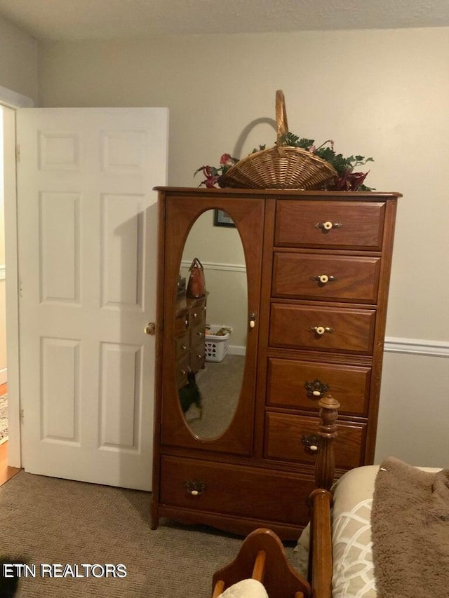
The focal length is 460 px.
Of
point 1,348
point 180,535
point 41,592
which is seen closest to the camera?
point 41,592

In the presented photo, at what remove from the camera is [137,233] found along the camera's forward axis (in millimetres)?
2314

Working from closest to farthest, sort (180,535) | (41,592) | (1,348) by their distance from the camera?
1. (41,592)
2. (180,535)
3. (1,348)

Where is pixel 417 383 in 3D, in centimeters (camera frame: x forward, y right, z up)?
(236, 99, -43)

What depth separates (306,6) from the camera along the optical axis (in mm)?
1990

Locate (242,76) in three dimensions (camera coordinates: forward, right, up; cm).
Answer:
(233, 9, 113)

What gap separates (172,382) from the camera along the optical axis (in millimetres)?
2051

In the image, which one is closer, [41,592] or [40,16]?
[41,592]

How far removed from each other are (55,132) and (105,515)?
1.93 meters

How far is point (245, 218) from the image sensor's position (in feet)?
6.20

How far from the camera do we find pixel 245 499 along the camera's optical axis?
2.04 meters

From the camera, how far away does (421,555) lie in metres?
0.90

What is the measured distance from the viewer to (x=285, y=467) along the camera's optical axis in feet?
6.53

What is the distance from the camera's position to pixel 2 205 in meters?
3.75

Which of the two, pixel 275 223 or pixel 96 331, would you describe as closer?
pixel 275 223

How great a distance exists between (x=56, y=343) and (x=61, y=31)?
5.34 ft

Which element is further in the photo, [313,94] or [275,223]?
[313,94]

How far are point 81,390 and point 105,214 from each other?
0.95 metres

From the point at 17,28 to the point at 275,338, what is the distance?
204 cm

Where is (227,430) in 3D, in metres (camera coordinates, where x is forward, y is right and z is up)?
(2.02, 0.01, -0.58)

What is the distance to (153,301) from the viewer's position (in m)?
2.34

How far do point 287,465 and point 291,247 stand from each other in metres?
0.93

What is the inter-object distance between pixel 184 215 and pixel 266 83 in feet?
2.96
